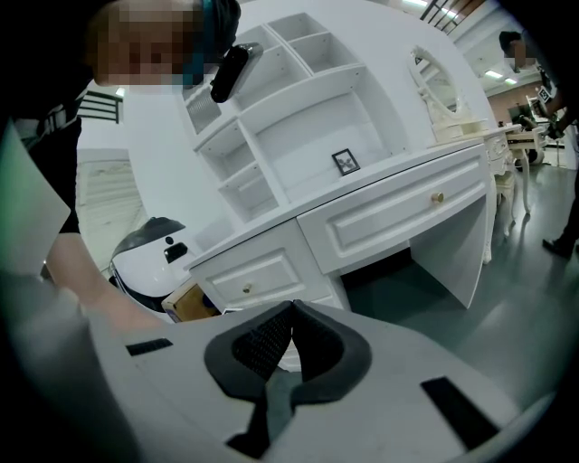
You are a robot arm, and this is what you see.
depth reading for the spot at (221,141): 66.2 cm
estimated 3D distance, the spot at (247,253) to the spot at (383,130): 103.0 cm
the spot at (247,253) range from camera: 33.0 cm
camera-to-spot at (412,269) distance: 80.5 cm
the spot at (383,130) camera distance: 64.6 cm
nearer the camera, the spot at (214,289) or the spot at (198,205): the spot at (214,289)
